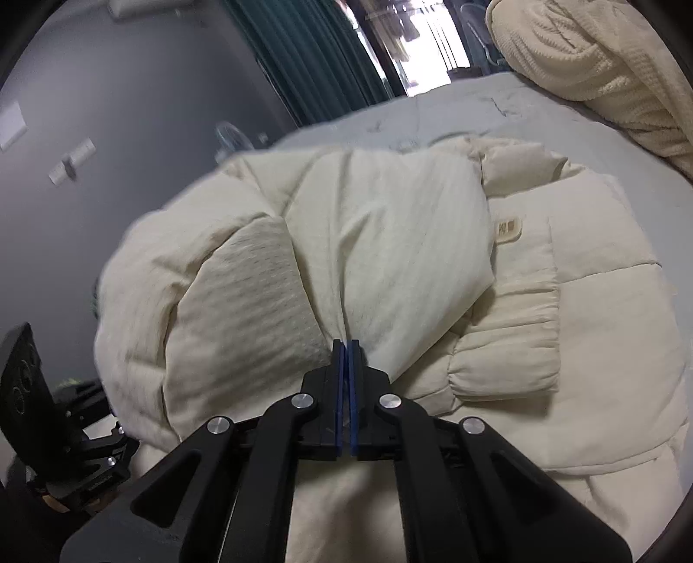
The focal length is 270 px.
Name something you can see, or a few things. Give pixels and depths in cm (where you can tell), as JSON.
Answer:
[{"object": "large cream quilted padded jacket", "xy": [585, 329]}, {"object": "heaped cream knitted blanket", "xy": [598, 69]}, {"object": "grey-sheeted bed", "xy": [498, 108], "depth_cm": 43.0}]

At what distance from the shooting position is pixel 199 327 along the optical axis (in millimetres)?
88

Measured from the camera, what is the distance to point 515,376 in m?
0.092

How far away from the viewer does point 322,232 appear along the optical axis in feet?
0.405

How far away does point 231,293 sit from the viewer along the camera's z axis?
0.094 m

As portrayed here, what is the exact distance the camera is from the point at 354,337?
0.111m

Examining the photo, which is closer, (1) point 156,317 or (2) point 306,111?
(1) point 156,317

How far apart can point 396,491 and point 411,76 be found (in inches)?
113.13

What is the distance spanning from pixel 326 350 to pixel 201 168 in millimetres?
1986

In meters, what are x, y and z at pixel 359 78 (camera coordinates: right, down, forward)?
(0.112, -1.727, 1.757)

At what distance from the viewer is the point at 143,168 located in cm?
119.4

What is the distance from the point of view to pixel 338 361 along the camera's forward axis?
0.096 meters

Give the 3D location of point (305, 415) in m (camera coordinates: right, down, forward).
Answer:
(-0.011, 0.037, 0.068)

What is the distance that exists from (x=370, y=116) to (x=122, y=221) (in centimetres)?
144.5

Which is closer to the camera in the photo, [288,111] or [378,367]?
[378,367]

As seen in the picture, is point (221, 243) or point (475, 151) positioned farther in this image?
point (475, 151)

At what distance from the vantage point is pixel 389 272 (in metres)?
0.113

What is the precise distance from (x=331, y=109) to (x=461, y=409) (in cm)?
253.2
